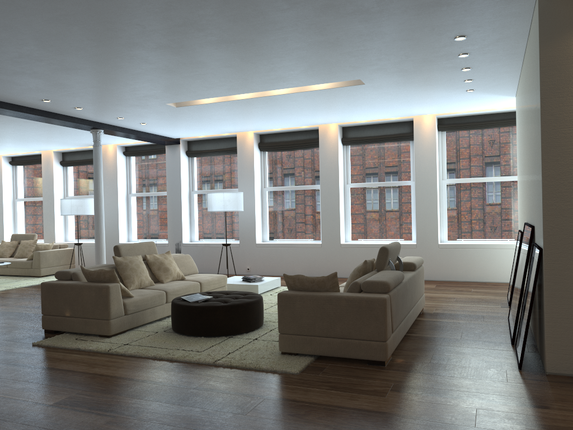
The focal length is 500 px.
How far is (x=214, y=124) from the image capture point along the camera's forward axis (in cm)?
933

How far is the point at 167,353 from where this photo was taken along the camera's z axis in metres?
4.68

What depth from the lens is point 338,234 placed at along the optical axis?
9735mm

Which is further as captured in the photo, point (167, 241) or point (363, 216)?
point (167, 241)

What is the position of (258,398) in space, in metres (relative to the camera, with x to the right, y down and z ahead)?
(-0.20, 1.31, 3.53)

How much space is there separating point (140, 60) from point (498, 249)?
660 cm

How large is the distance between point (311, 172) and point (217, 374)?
22.0 ft

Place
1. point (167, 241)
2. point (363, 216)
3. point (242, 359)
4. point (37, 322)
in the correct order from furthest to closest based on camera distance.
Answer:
point (167, 241) → point (363, 216) → point (37, 322) → point (242, 359)

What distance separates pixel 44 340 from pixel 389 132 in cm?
694

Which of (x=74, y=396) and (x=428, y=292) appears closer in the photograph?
(x=74, y=396)

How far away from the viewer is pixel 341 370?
4.11 meters

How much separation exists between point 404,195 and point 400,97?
2593mm

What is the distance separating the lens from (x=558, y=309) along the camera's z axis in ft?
12.7

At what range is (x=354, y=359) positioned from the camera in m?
4.41

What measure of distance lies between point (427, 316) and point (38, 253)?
8.57 meters

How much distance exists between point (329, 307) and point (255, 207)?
624 cm

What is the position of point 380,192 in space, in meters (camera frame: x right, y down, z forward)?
(1.85, -0.43, 9.74)

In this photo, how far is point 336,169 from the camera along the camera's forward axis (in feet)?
31.9

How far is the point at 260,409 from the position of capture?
3.35 metres

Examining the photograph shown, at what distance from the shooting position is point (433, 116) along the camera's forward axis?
9.01 meters

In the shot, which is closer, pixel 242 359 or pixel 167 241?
pixel 242 359

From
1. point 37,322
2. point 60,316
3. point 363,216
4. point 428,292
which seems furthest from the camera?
point 363,216

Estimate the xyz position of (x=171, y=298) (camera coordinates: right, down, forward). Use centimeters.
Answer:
(-146, 106, 631)
